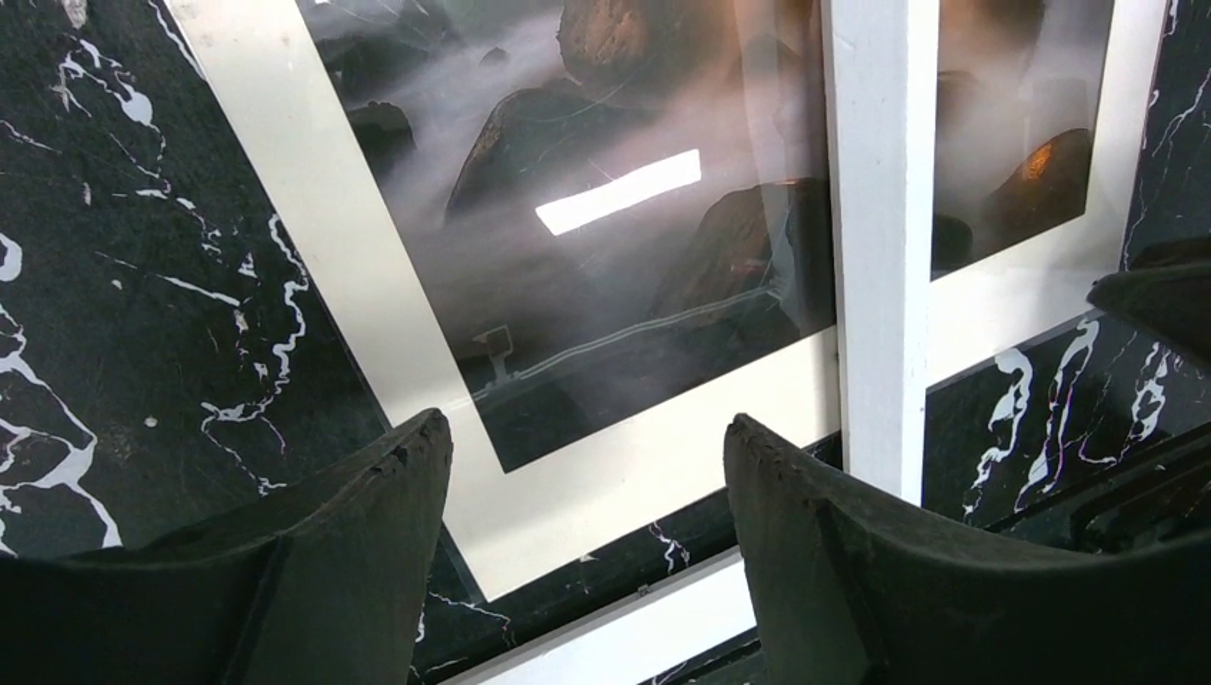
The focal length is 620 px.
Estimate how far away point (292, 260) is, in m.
0.162
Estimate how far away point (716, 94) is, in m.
0.179
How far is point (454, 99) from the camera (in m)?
0.157
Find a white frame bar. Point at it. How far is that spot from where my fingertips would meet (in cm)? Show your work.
Where the fingertips would meet: pixel (584, 422), depth ≈ 14.9 cm
White frame bar: pixel (880, 43), depth ≈ 17.3 cm
Ahead = object depth - fingertip depth = 17.3 - 14.9 = 2.4 cm
Right of the fingertips ≈ 8.3 cm
Down from the fingertips ≈ -10.4 cm
Total distance = sqrt(ahead^2 + right^2 + down^2) = sqrt(2.4^2 + 8.3^2 + (-10.4)^2) = 13.5 cm
